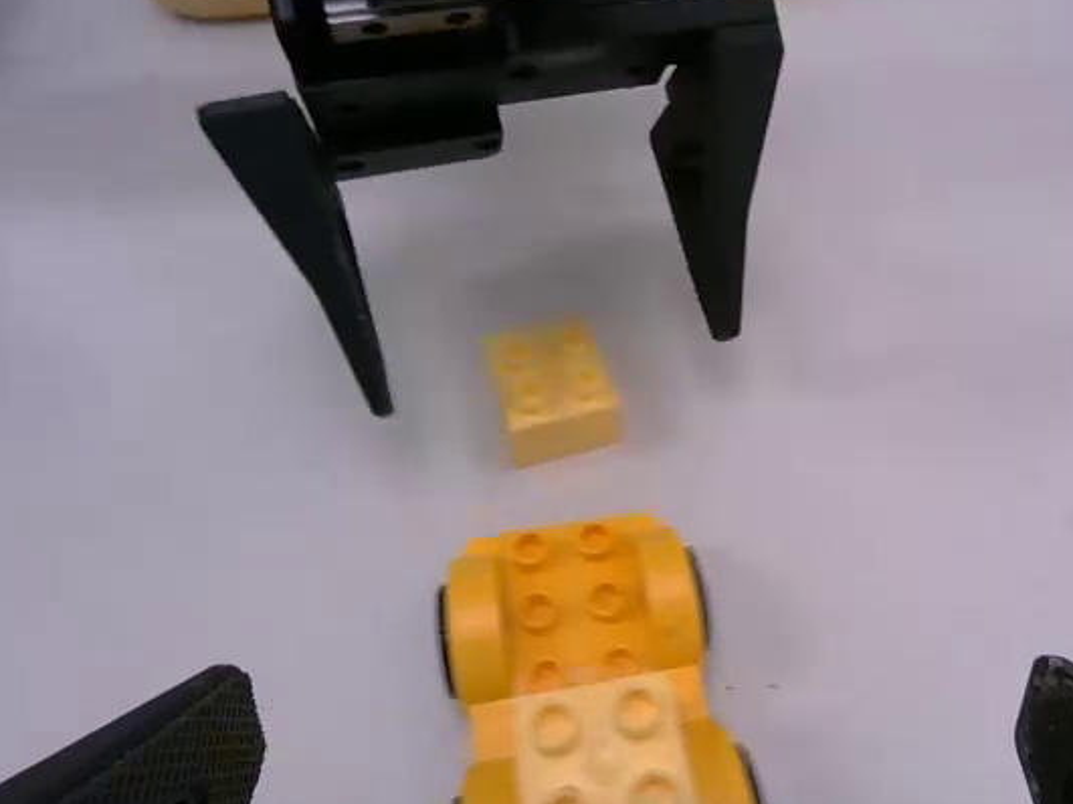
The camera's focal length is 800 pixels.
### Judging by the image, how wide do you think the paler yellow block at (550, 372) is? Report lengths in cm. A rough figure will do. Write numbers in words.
Three centimetres.

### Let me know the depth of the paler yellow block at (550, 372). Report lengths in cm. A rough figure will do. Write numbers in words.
Twenty-four centimetres.

